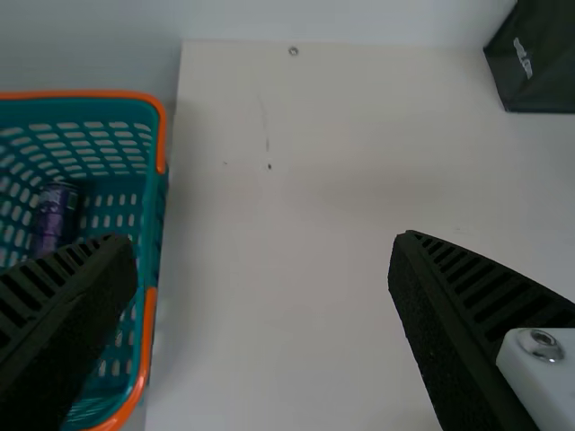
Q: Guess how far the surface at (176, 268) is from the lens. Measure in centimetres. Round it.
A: around 40 cm
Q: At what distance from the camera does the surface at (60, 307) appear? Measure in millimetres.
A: around 78 mm
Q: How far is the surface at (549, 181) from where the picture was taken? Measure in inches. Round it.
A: around 19 in
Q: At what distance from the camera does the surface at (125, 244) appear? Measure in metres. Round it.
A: around 0.11 m
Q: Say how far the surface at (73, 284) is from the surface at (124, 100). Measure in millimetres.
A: around 416 mm
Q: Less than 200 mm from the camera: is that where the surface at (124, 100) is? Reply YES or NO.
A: NO
